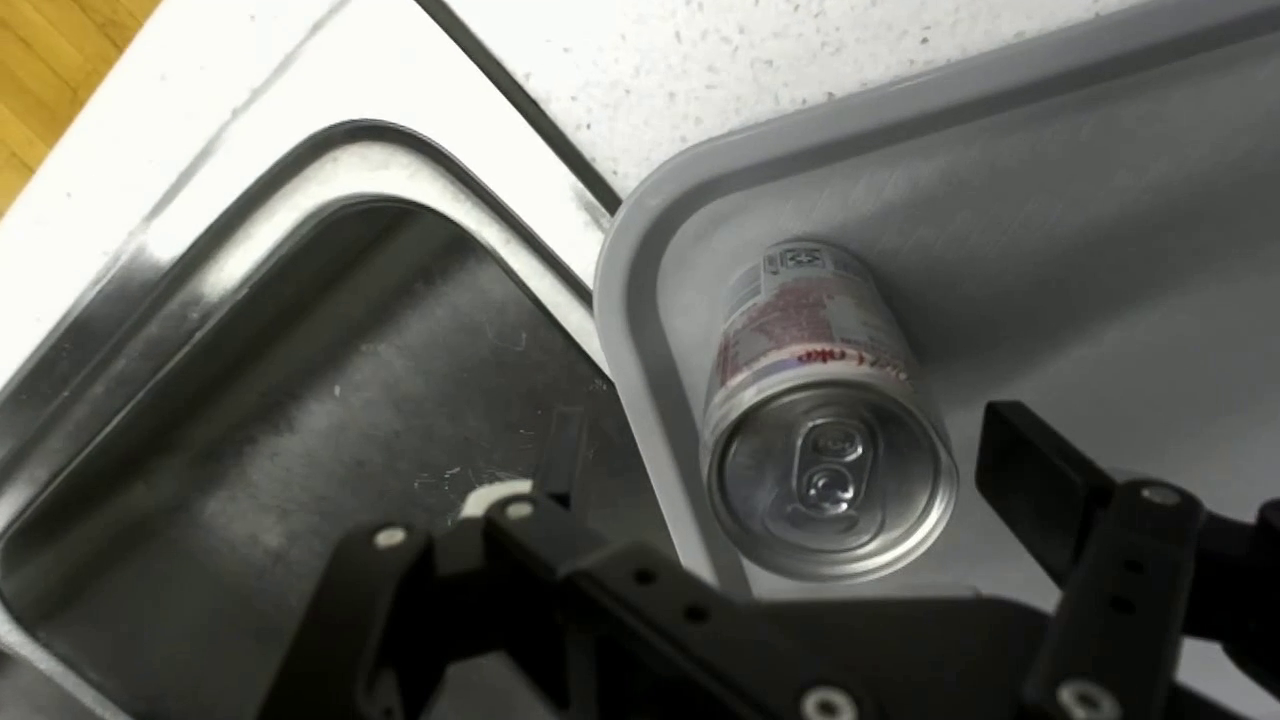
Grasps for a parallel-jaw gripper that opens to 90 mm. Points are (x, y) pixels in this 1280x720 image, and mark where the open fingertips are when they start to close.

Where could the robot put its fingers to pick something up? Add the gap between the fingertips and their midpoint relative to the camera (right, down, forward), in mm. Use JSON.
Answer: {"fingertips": [[670, 434], [976, 395]], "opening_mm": 77, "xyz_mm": [43, 16, 186]}

